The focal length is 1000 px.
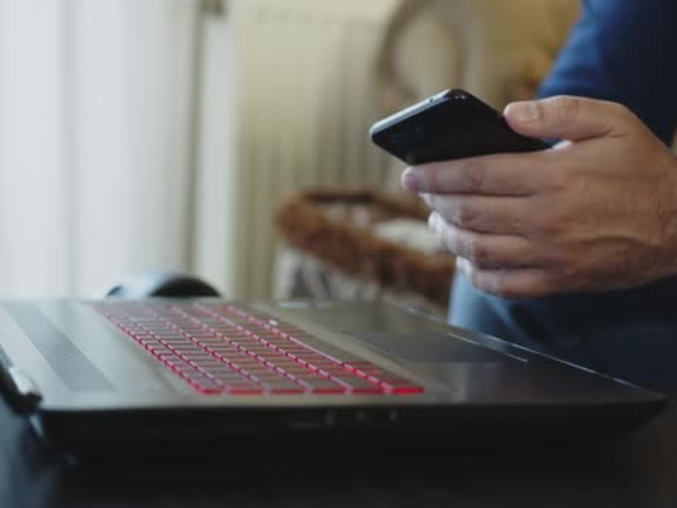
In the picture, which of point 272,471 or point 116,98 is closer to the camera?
point 272,471

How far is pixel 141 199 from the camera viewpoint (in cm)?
213

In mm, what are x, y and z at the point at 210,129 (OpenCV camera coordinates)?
(-284, -274, 2226)

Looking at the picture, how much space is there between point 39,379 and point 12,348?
0.07 m

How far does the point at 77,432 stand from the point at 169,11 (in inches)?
73.9

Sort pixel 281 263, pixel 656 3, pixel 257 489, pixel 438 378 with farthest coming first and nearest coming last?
pixel 281 263
pixel 656 3
pixel 438 378
pixel 257 489

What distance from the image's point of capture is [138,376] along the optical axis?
0.39 meters

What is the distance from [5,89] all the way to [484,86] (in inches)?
36.2

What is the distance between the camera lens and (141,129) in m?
2.11

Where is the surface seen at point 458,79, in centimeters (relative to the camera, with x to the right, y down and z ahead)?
(24, -36, 203)

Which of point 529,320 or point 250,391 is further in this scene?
point 529,320

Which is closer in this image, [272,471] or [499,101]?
[272,471]

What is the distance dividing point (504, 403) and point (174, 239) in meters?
1.86

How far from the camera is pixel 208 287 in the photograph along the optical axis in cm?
73

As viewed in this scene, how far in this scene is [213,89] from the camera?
2215 millimetres

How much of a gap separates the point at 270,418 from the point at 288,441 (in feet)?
0.05

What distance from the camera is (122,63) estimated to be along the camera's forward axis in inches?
80.9

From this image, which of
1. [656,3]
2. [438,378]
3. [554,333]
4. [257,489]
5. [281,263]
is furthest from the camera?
[281,263]

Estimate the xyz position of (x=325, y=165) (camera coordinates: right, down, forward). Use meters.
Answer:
(-0.03, -0.21, 2.37)

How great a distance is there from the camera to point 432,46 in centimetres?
206

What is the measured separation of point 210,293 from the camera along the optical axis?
729 millimetres

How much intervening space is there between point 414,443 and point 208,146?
1.91 metres

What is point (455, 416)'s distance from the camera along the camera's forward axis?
0.37 m
